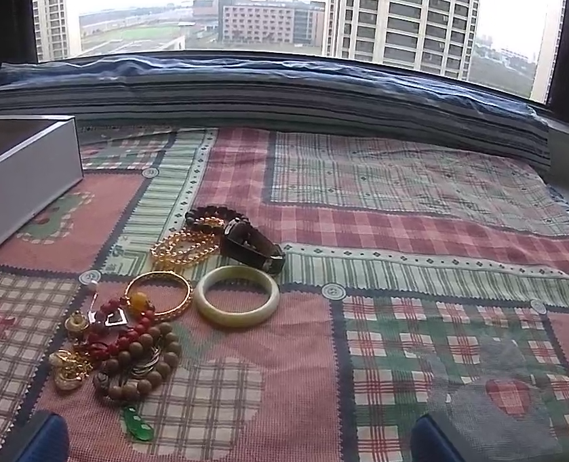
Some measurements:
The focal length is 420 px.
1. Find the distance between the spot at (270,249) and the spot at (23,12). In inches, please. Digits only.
33.8
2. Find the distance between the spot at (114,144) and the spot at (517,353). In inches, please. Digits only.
26.7
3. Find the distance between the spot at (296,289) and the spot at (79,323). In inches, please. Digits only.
8.2
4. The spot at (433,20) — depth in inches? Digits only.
31.9
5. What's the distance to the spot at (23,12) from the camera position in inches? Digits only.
29.2
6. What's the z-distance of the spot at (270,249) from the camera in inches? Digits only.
17.0
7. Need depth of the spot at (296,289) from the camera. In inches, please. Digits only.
15.8
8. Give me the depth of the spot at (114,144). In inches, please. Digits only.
27.0
